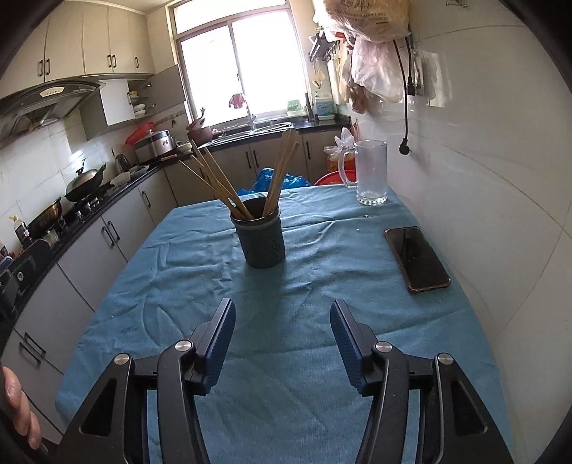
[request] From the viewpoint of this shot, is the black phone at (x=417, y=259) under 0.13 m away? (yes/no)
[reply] no
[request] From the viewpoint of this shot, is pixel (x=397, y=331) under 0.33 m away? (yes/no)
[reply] yes
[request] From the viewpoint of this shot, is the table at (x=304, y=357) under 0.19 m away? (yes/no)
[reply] no
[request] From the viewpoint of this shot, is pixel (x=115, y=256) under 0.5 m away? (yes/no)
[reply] no
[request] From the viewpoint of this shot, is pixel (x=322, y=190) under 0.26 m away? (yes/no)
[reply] no
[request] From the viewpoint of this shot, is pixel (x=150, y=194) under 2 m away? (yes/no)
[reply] yes
